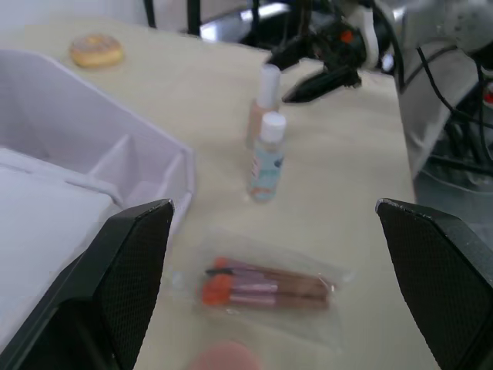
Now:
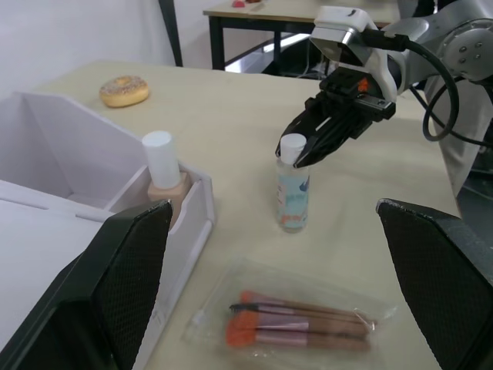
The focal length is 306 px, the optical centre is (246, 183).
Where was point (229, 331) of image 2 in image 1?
[205, 291]
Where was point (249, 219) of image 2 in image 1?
[225, 190]
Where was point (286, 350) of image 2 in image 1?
[257, 308]
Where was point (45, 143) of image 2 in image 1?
[18, 104]
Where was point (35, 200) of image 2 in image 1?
[22, 164]
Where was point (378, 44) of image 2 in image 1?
moved
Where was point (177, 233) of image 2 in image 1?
hidden
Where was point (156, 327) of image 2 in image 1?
hidden
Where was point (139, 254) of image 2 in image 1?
on the gripper
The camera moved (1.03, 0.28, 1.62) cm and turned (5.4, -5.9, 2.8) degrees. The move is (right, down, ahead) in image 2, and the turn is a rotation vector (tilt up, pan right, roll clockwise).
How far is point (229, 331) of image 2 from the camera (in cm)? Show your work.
Match in image 1: (205, 291)
Lens distortion: small
Corrected for the turn = (205, 291) rotated by (-5.4, 5.9, -2.8) degrees = (242, 325)
Shift in x = 242 - 229 = 13 px
Pixels from centre = 242 - 246 = -4 px
Depth = (focal length · move right - pixels from centre · move ahead) / shift = (306 · 1.03 - (-4) · 1.62) / 13 = (315.18 - (-6.48)) / 13 = 321.66 / 13 = 24.7 cm
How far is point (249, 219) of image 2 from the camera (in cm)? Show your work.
Match in image 1: (225, 190)
Lens distortion: small
Corrected for the turn = (225, 190) rotated by (-5.4, 5.9, -2.8) degrees = (258, 219)
Shift in x = 258 - 249 = 9 px, too small to triangulate
Depth by eye ≈ 34.3 cm
